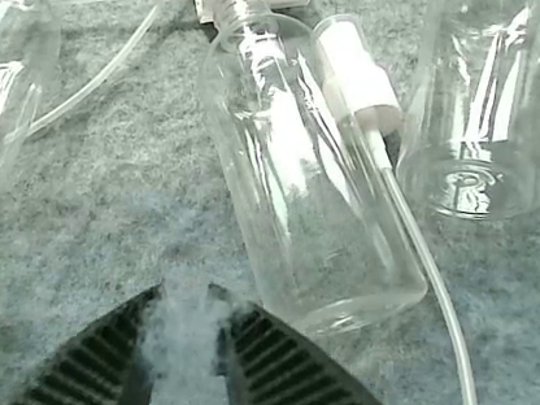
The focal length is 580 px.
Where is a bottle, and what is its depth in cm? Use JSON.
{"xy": [332, 257], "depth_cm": 15.0}
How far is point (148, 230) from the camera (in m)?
0.18
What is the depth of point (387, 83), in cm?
19.2
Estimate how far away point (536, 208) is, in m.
0.18
